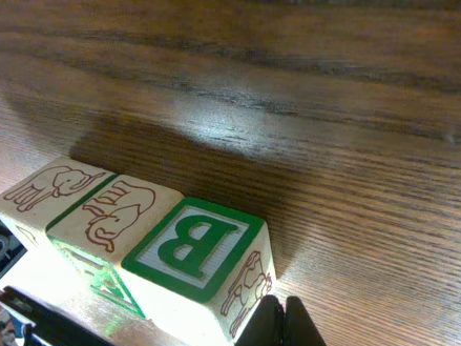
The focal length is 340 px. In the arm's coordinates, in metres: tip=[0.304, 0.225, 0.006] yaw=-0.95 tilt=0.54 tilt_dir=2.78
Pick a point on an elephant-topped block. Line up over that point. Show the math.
Elephant-topped block: pixel (38, 201)
Spot straight below the gripper: (302, 271)
Error right in the image: about -0.083 m
Error up in the image: about 0.014 m
Image right, in the arm's axes = (cos(yaw), sin(yaw)) = (cos(-0.95), sin(-0.95)) = (0.582, -0.813)
Image up, in the arm's axes = (-sin(yaw), cos(yaw)) = (0.813, 0.582)
Move = error right * image right + error up * image up = -0.083 * (0.582, -0.813) + 0.014 * (0.813, 0.582) = (-0.037, 0.076) m
Target = tip + move = (0.304, 0.225) + (-0.037, 0.076) = (0.267, 0.301) m
Length of the move = sqrt((-0.037)^2 + 0.076^2) = 0.085 m
Lined up before moving (within 0.02 m)? 0.085 >= 0.02, so no
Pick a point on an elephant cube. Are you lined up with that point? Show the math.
Elephant cube: pixel (104, 227)
Spot straight below the gripper: (302, 271)
Error right in the image: about -0.053 m
Error up in the image: about 0.016 m
Image right, in the arm's axes = (cos(yaw), sin(yaw)) = (cos(-0.95), sin(-0.95)) = (0.582, -0.813)
Image up, in the arm's axes = (-sin(yaw), cos(yaw)) = (0.813, 0.582)
Move = error right * image right + error up * image up = -0.053 * (0.582, -0.813) + 0.016 * (0.813, 0.582) = (-0.018, 0.052) m
Target = tip + move = (0.304, 0.225) + (-0.018, 0.052) = (0.286, 0.277) m
Length of the move = sqrt((-0.018)^2 + 0.052^2) = 0.055 m
Lined up (within 0.02 m)? 0.055 >= 0.02, so no
